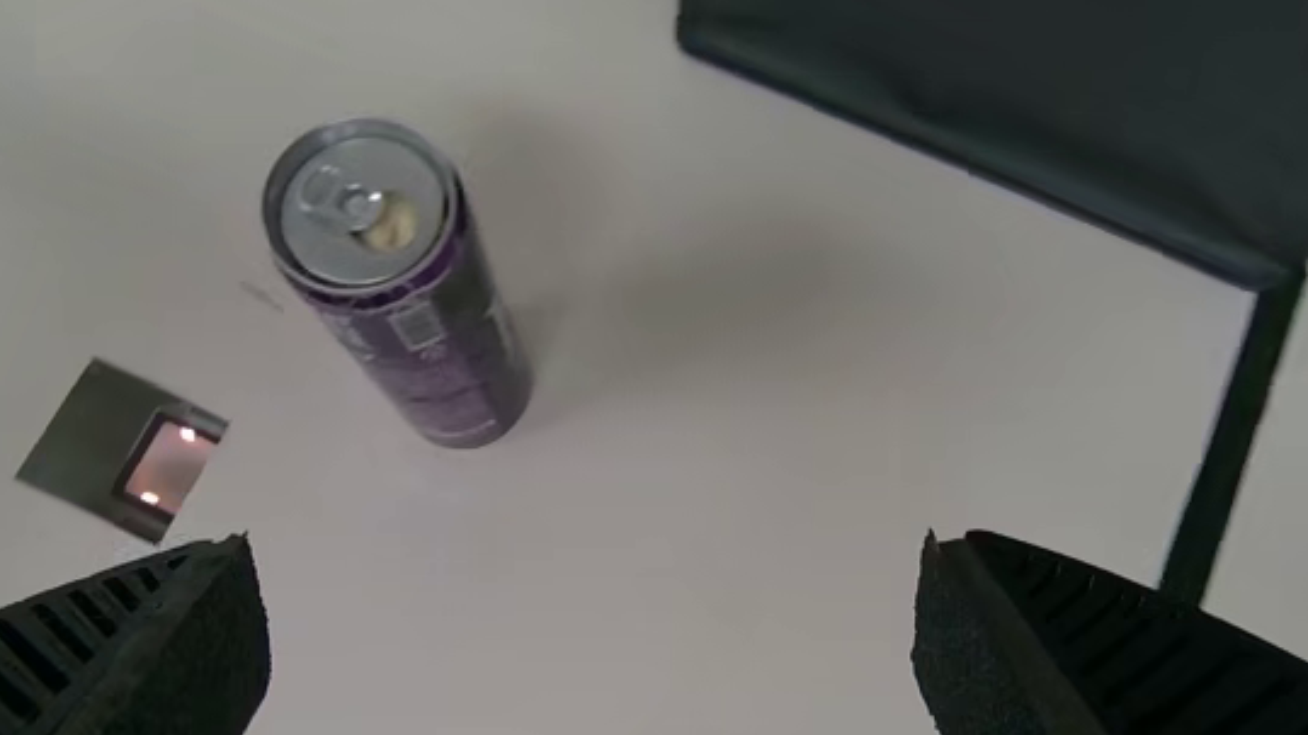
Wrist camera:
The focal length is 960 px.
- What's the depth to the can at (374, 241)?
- 260 mm
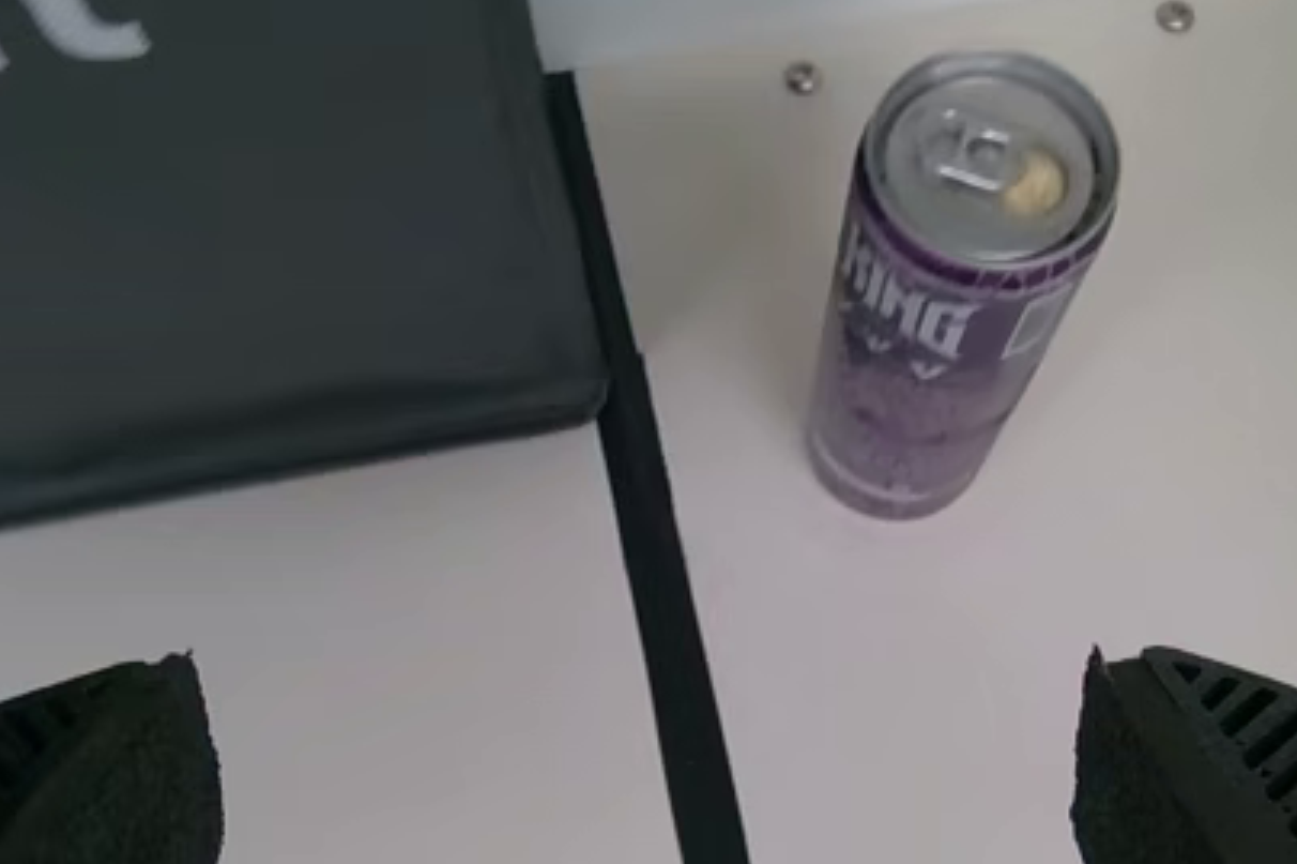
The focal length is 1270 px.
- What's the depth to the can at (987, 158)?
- 266 mm
